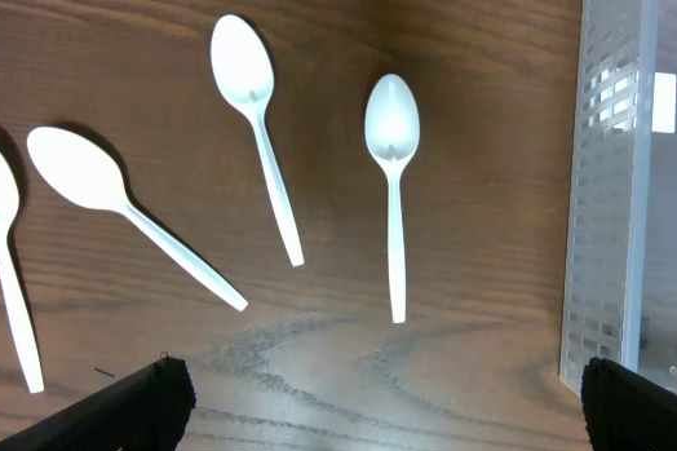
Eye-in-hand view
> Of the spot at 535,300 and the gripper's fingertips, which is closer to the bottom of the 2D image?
the gripper's fingertips
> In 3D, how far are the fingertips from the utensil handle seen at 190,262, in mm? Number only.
225
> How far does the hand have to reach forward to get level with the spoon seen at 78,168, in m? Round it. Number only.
0.19
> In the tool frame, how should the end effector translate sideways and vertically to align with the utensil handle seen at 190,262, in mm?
128 to the left / 69 down
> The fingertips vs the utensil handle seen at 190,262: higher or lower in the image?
lower
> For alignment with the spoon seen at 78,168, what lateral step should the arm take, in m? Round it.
0.20 to the left
